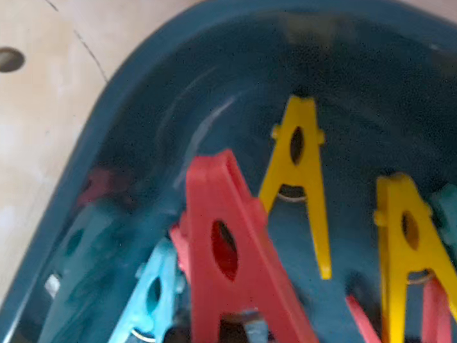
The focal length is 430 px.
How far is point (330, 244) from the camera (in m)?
0.151
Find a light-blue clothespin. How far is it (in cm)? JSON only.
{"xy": [147, 316], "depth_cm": 15.1}
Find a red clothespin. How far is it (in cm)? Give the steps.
Location: (236, 276)
Edge pixels: (192, 320), (289, 279)
Span in pixels = √((289 − 192)² + (320 − 279)²) = 105 px
True span ≈ 2.1 cm
Depth = focal length × true span ÷ span in pixels = 430 × 2.1 ÷ 105 = 8.6 cm
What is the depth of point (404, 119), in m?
0.146
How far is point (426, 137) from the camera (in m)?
0.146
